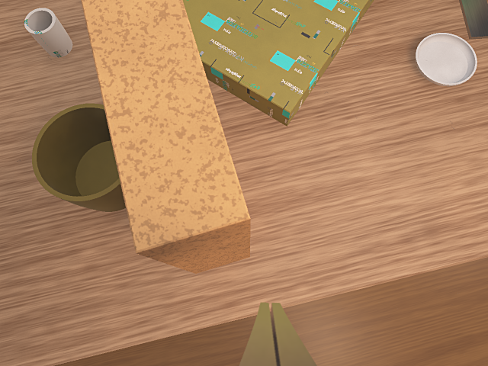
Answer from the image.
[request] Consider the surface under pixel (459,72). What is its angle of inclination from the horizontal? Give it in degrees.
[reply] 0
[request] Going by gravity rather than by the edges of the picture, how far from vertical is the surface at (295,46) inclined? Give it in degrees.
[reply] 90
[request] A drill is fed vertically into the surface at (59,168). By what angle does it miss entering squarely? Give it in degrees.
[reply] 85
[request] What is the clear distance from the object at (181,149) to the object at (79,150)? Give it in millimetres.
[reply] 12
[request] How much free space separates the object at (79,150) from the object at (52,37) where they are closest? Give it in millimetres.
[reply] 108
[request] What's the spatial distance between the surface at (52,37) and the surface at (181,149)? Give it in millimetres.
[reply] 297
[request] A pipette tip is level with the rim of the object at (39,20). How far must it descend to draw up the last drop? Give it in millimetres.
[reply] 39
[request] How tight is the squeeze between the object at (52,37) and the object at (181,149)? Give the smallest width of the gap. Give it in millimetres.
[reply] 140
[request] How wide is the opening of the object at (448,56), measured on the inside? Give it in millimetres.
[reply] 59
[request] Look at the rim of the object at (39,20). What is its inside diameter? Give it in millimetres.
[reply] 25
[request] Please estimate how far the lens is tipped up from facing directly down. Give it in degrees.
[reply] 16
